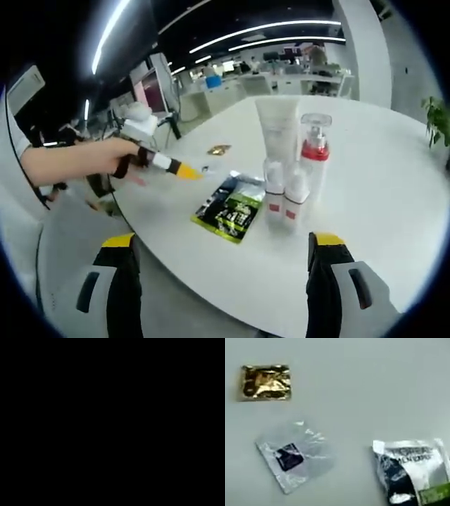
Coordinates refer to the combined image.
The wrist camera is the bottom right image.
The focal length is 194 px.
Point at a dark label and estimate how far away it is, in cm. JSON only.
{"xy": [294, 455], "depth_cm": 18.4}
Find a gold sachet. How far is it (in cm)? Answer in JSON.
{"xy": [265, 383], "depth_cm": 22.8}
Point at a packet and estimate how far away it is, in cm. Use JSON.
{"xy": [417, 495], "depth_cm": 18.1}
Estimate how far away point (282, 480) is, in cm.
16.8
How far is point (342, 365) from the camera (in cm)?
27.9
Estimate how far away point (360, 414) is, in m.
0.232
